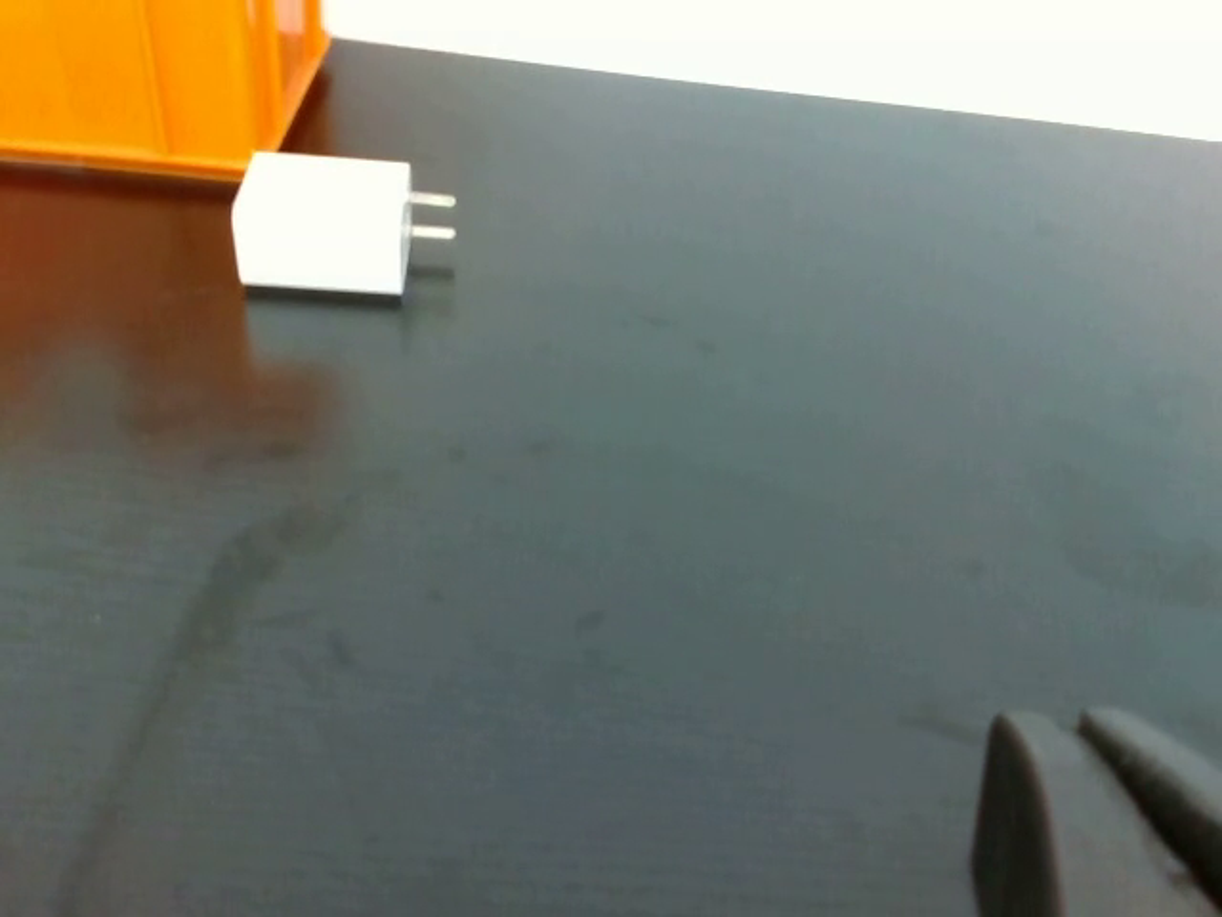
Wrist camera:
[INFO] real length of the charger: 76 mm
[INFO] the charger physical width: 47 mm
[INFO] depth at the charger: 368 mm
